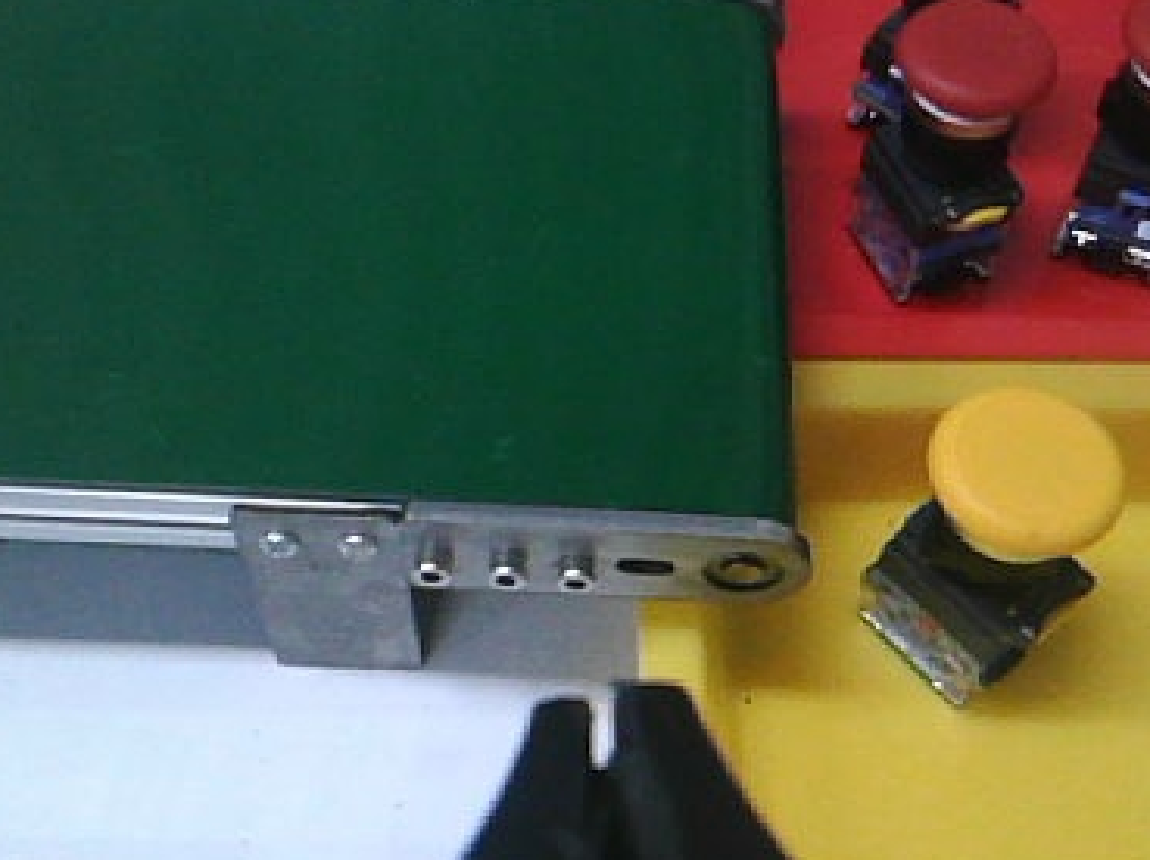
> The gripper's maximum opening is 50mm. Is the yellow button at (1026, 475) narrow enough to go between the fingers?
Yes
> From the yellow tray at (1076, 858), is the yellow button down or up in the frame?
Up
> Is it left or right that the yellow button needs to move in order to be horizontally centred in the image?
Left
> Determine whether the yellow tray at (1076, 858) must move left or right to become horizontally centred in the image.
Left
